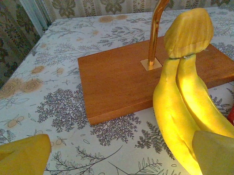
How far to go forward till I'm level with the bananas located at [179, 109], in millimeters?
45 millimeters

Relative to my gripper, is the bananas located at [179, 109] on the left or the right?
right

